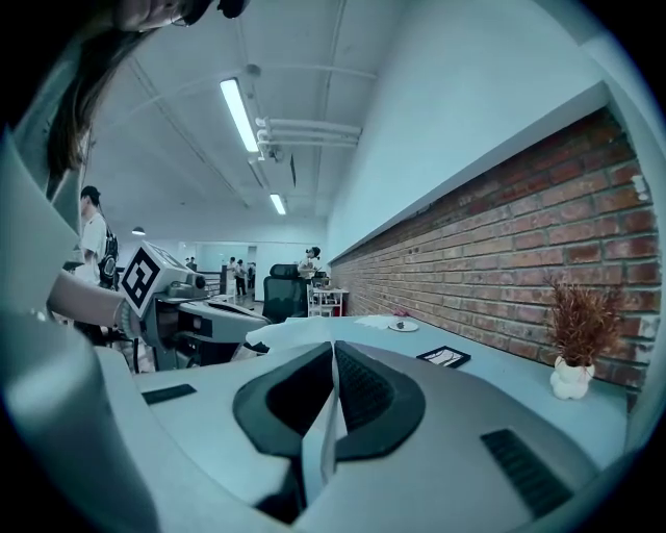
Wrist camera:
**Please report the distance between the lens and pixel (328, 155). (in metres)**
It's about 2.455 m away.

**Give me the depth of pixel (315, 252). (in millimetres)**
Its depth is about 3000 mm.

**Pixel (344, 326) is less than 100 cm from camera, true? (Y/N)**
Y

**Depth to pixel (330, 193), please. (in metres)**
That's 3.817 m.

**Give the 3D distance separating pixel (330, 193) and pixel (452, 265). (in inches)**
I get 146.9 in.

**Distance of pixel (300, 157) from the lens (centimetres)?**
The depth is 260.7 cm.

